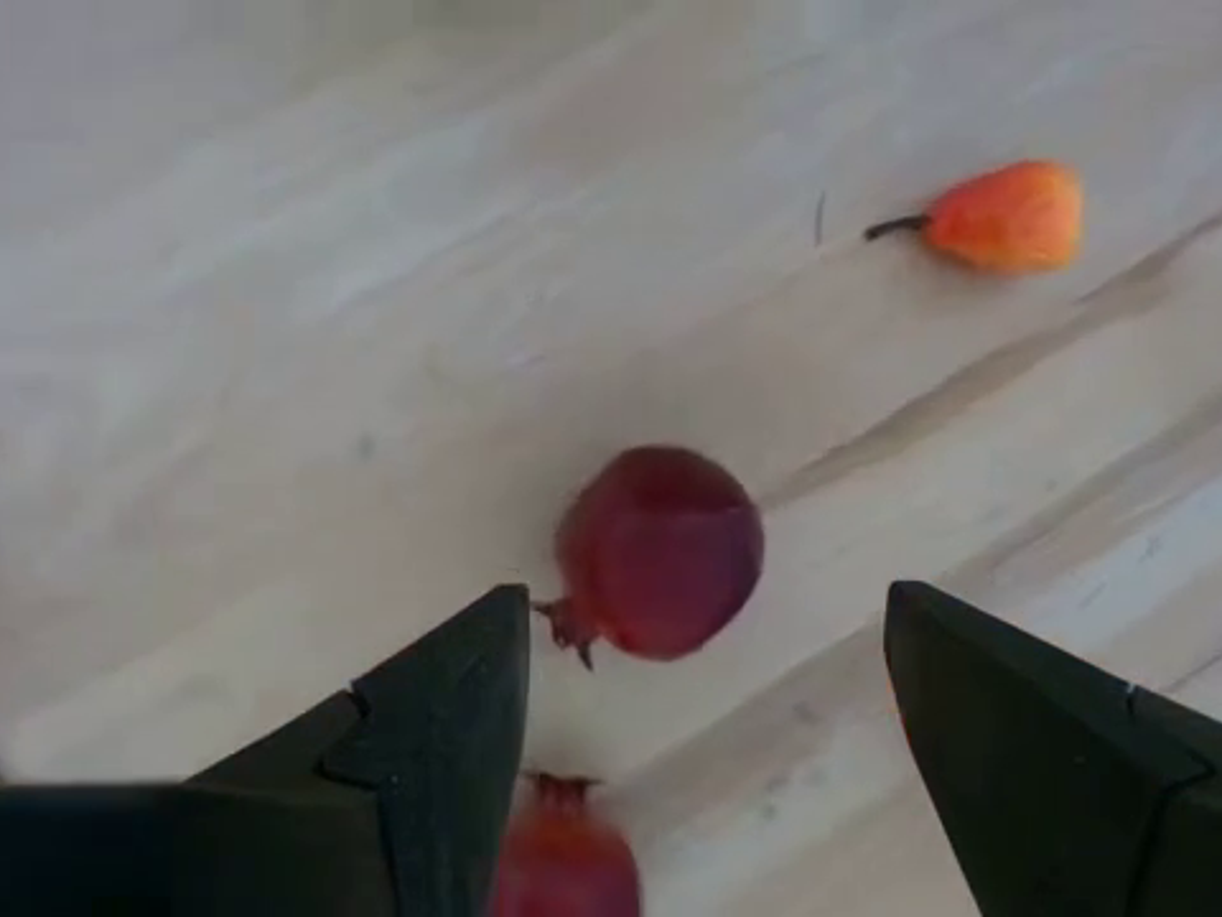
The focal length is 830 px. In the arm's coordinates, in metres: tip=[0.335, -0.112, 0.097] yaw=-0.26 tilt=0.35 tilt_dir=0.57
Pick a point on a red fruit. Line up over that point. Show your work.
Red fruit: at (663, 523)
Where the gripper would land: (596, 524)
Gap right in the image ≈ 0.014 m
Gap up in the image ≈ 0.001 m
Image right, in the arm's axes = (cos(yaw), sin(yaw)) = (cos(-0.26), sin(-0.26)) = (0.966, -0.257)
Image up, in the arm's axes = (-sin(yaw), cos(yaw)) = (0.257, 0.966)
Move = gap right × image right + gap up × image up = 0.014 × (0.966, -0.257) + 0.001 × (0.257, 0.966) = (0.014, -0.003) m
New position = tip + move = (0.335, -0.112) + (0.014, -0.003) = (0.349, -0.115) m
Length of the move = √(0.014² + (-0.003)²) = 0.014 m
Already lined up (within 0.02 m)? 0.014 < 0.02, so yes
